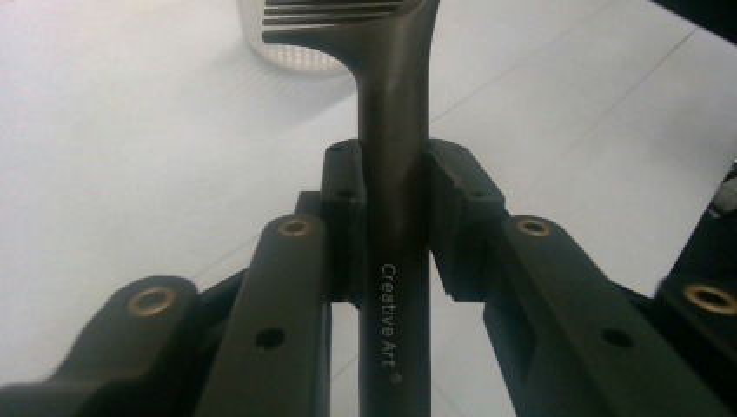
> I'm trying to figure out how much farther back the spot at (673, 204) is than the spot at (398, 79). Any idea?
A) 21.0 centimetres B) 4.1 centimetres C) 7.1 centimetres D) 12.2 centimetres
A
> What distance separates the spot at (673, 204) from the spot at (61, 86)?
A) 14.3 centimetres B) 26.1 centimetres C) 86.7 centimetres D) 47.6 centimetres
D
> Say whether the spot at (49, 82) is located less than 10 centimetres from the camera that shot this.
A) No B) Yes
A
